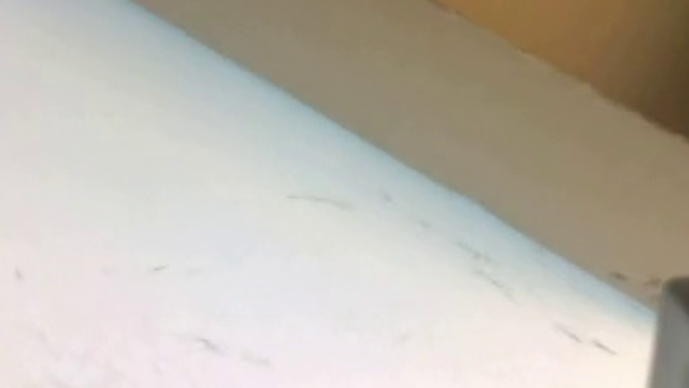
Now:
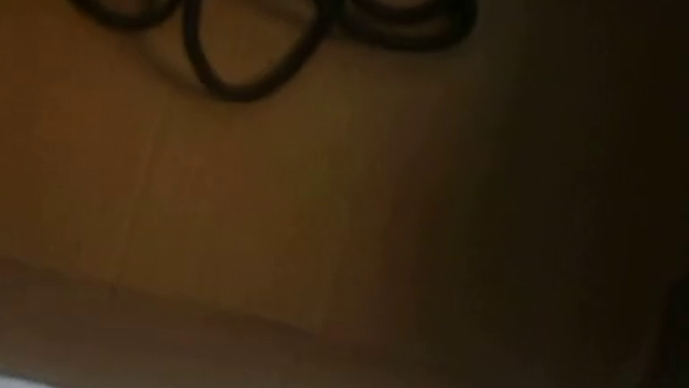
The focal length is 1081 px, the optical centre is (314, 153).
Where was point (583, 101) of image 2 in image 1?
out of view
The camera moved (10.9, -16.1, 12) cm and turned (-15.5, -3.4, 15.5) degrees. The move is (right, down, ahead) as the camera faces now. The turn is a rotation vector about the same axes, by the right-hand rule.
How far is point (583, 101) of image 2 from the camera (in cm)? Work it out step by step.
In image 1: out of view, so can't triangulate
Depth ≈ 28.9 cm
